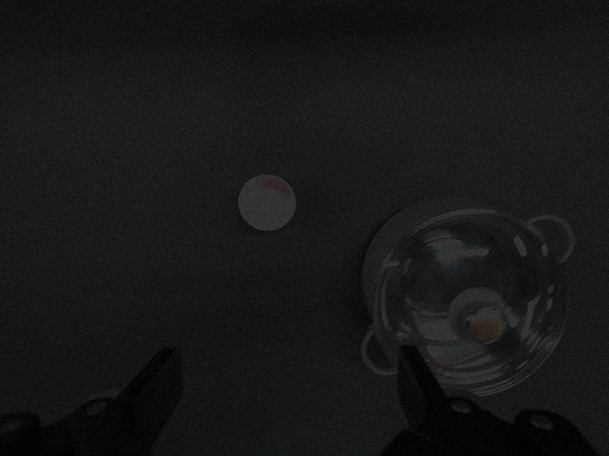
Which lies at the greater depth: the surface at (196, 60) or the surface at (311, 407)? The surface at (311, 407).
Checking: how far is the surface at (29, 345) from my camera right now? 0.641 metres.
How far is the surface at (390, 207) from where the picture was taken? 0.574 metres.
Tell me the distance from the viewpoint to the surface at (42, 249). 0.608 metres.
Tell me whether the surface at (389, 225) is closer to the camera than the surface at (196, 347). Yes.
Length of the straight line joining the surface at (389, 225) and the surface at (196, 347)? 0.384 metres.
